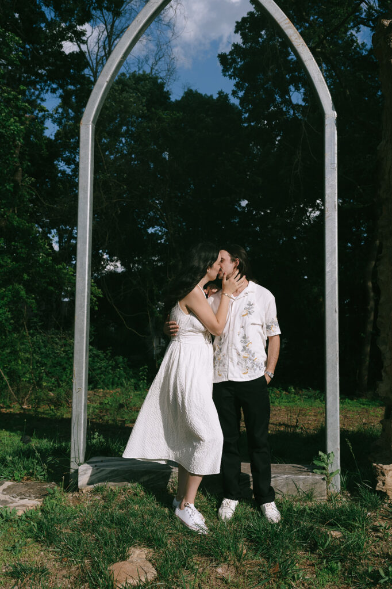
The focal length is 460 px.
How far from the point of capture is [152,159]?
47.0 ft

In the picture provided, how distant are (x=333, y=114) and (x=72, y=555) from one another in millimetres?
3477

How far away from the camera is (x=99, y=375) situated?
11297 mm

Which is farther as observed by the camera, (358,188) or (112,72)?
(358,188)

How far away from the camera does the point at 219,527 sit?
2.79 meters

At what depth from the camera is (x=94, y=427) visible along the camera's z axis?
6598mm

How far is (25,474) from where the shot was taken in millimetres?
3812

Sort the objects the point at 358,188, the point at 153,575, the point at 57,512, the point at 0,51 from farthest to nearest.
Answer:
the point at 358,188 > the point at 0,51 > the point at 57,512 > the point at 153,575

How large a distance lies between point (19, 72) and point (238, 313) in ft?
38.5

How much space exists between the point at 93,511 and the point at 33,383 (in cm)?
672

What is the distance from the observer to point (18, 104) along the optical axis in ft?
29.3

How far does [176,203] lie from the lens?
14883mm

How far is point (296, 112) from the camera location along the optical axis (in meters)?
11.9

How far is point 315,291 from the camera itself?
12.3m

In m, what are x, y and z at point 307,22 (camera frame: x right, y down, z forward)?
(2.37, -5.80, 9.71)

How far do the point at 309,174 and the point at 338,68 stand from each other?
275 centimetres

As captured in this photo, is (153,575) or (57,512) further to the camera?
(57,512)

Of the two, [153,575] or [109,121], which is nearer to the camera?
[153,575]

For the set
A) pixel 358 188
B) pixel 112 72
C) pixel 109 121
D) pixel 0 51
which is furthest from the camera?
pixel 109 121

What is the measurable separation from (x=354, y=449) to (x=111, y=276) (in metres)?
11.7

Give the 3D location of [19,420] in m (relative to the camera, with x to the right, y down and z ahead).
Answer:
(-2.78, 1.99, 7.18)

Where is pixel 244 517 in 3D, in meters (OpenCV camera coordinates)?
(0.32, 1.45, 2.96)

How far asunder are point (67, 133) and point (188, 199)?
13.9 feet
